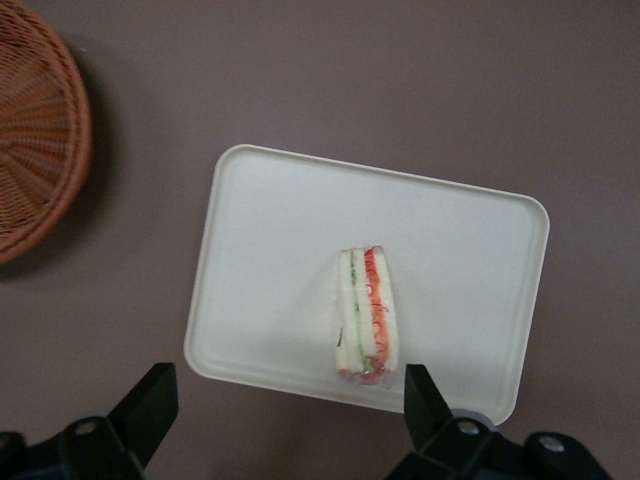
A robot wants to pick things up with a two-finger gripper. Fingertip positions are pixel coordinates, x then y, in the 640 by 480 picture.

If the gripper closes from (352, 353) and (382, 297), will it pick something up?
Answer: No

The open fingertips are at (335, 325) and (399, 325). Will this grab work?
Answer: Yes

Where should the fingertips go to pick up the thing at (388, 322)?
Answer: [[331, 315], [403, 317]]

